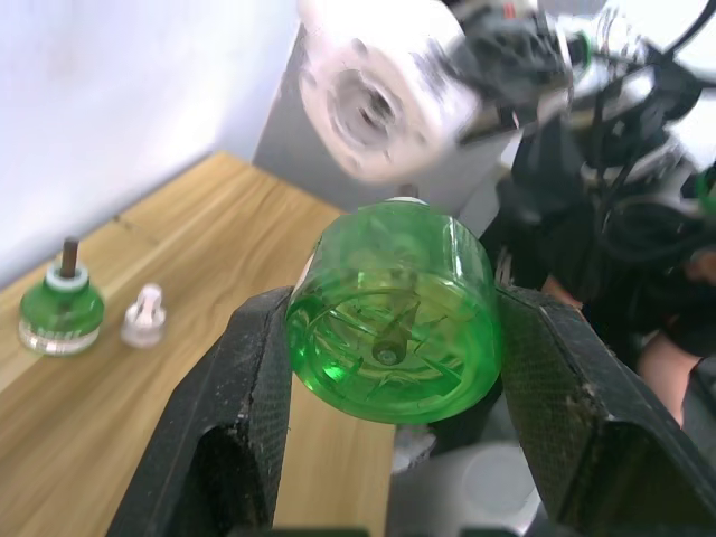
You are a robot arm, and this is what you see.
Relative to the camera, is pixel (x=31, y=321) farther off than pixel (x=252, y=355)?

Yes

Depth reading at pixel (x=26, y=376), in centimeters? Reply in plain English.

The camera depth at pixel (x=26, y=376) is 24.8 cm.

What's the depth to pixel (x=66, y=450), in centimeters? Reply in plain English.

From the look of it, pixel (x=66, y=450) is 22.9 cm from the camera.

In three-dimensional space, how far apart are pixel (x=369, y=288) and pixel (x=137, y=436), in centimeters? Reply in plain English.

As the crow flies, pixel (x=369, y=288) to pixel (x=137, y=436) is 23.1 cm.

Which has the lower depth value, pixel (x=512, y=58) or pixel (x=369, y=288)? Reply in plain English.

Between pixel (x=369, y=288) and pixel (x=512, y=58), the nearer to the camera turns out to be pixel (x=369, y=288).

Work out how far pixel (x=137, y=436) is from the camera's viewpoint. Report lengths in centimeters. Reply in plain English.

Pixel (x=137, y=436) has a depth from the camera of 25.0 cm.

